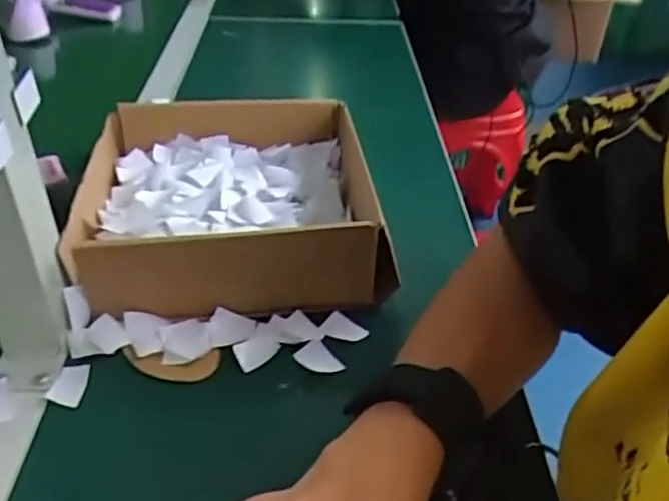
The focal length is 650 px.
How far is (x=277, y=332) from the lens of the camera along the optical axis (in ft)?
1.451

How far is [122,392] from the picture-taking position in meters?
0.404

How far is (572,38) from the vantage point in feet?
5.525

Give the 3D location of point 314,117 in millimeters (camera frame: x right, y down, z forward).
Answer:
(-17, -117, 571)

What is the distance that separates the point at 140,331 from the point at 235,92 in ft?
2.791

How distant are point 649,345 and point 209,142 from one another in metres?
0.396

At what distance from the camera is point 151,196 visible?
50.2 centimetres

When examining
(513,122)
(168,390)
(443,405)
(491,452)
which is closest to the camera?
(443,405)

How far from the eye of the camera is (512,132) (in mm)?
1503

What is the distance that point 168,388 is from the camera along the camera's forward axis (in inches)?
16.07

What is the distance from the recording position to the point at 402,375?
31.3 centimetres

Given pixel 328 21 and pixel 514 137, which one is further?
pixel 514 137

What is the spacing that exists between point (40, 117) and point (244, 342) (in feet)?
2.518

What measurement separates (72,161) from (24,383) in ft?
2.555

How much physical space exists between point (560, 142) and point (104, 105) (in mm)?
889

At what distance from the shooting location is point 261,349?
43.0 cm

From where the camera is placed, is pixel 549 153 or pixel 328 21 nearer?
pixel 549 153

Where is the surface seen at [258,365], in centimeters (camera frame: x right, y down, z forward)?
(-4.9, 7.4, 41.9)

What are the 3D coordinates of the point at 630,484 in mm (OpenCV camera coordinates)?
(124, 98, 271)

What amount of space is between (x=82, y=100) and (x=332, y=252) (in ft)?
2.489

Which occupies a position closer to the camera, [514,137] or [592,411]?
[592,411]

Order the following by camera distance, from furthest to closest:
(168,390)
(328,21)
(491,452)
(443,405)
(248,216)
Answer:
(328,21) > (248,216) > (168,390) > (491,452) > (443,405)

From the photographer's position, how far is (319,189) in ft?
1.816
